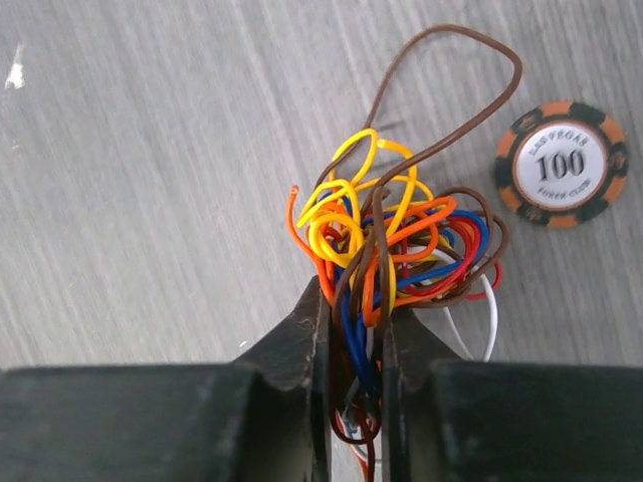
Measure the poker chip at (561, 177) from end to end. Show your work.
Actual size ≈ 4.0 cm
Edges: (561, 101), (561, 227)
Size in pixels = 227 - 101 = 126 px
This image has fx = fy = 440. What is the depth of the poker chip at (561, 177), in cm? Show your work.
Depth = focal length * actual size / size in pixels = 440 * 4.0 / 126 = 14.0 cm
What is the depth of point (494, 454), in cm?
3.0
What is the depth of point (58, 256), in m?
0.220
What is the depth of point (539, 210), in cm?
14.4
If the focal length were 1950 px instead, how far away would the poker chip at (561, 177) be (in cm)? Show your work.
Depth = focal length * actual size / size in pixels = 1950 * 4.0 / 126 = 61.9 cm
